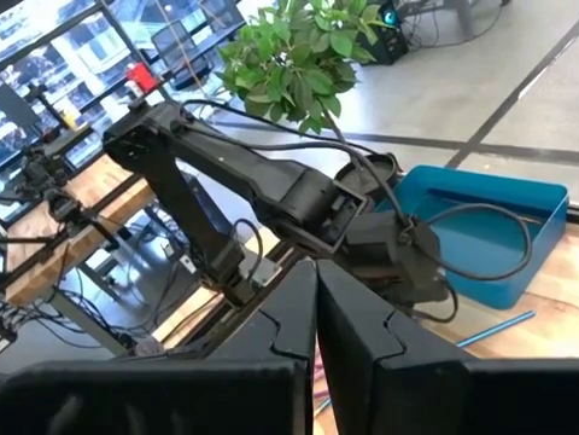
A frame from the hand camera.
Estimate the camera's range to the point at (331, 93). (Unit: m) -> I'd say 0.536 m.
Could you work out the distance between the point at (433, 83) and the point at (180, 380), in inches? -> ~129.9 in
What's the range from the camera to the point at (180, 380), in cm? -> I'd say 3.3 cm.
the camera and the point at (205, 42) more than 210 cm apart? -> yes
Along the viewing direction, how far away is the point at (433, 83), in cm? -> Around 296.6 cm.
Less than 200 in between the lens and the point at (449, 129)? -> yes
